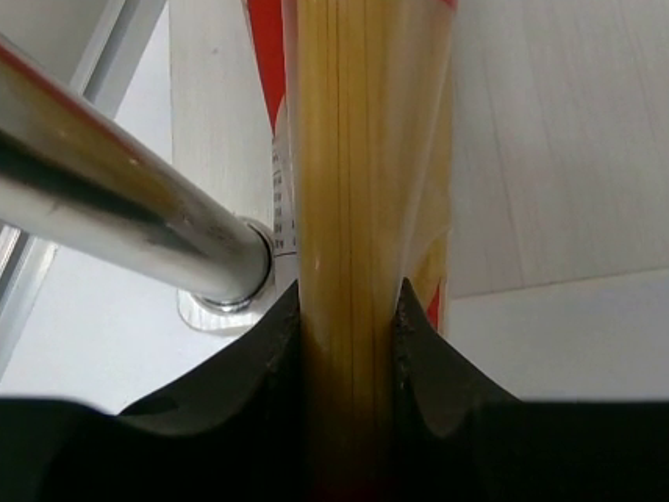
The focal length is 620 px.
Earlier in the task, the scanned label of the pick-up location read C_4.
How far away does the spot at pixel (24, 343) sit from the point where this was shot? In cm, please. I'd estimate 27.9 cm.
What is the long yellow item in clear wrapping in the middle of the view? It looks like a packet of spaghetti.
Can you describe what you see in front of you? My dark gripper is holding a clear-wrapped packet of what looks like spaghetti with red on its packaging, above a pale surface, with a shiny metal pole on the left.
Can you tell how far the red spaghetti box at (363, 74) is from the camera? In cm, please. Close to 11.9 cm.
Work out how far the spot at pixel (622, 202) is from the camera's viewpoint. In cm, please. Approximately 17.4 cm.
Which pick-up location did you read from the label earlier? The label I scanned earlier read C_4.
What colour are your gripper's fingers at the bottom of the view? Black.
